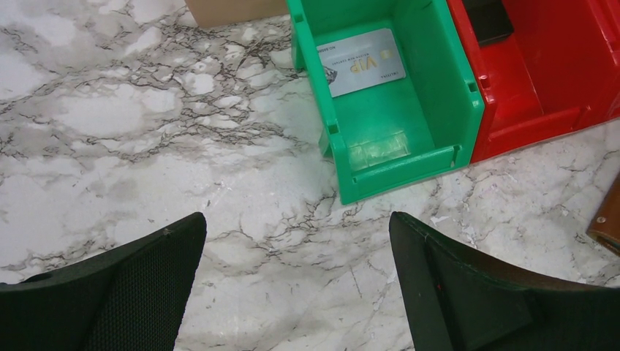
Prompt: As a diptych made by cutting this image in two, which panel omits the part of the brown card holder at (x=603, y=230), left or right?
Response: Left.

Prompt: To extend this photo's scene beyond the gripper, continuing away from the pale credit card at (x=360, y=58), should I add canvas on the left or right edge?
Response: Left.

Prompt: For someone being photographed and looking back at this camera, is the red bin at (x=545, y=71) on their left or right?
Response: Left.

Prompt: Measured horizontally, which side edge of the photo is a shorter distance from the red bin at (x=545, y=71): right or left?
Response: Right.

